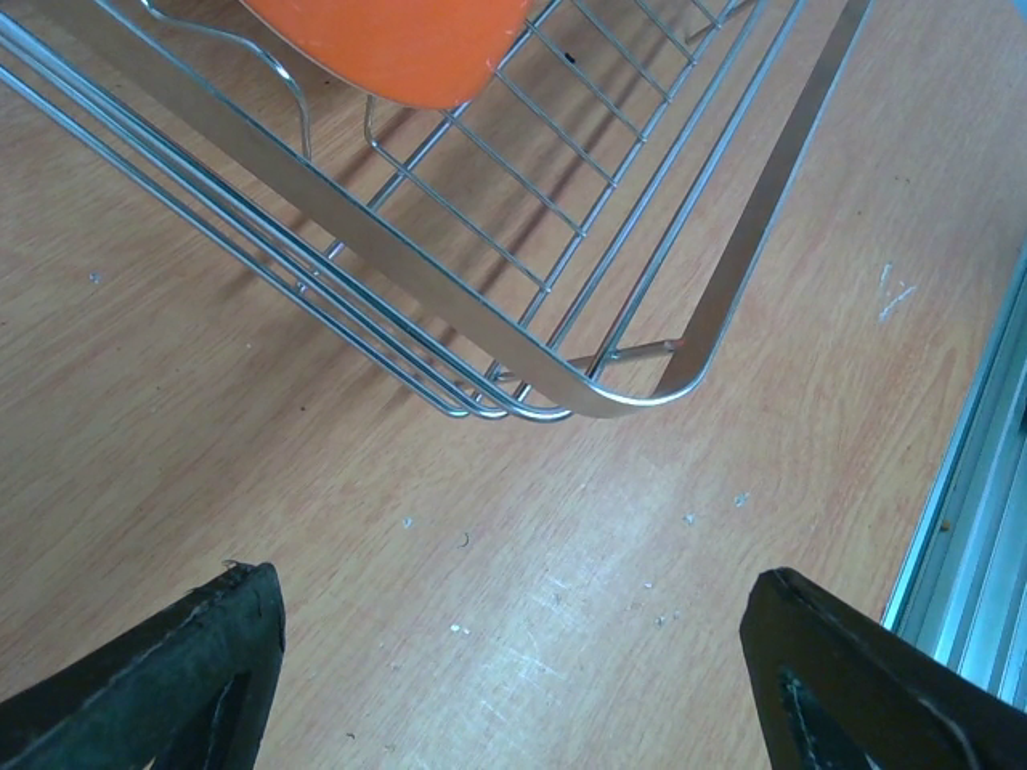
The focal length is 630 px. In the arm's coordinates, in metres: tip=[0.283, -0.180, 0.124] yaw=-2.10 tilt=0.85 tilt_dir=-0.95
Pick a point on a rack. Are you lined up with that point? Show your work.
Rack: pixel (493, 321)
Where the gripper would land if it went straight down: (356, 584)
Offset right in the picture: about -0.002 m
Offset up in the picture: about 0.047 m
Picture right, in the arm's axes = (cos(yaw), sin(yaw)) = (cos(-2.10), sin(-2.10)) = (-0.505, -0.863)
Picture up, in the arm's axes = (-sin(yaw), cos(yaw)) = (0.863, -0.505)
Move = offset right * picture right + offset up * picture up = -0.002 * (-0.505, -0.863) + 0.047 * (0.863, -0.505) = (0.042, -0.022) m
Target = tip + move = (0.283, -0.180) + (0.042, -0.022) = (0.325, -0.202) m
Length of the move = sqrt(0.042^2 + (-0.022)^2) = 0.047 m
Lined up (within 0.02 m)? 0.047 >= 0.02, so no
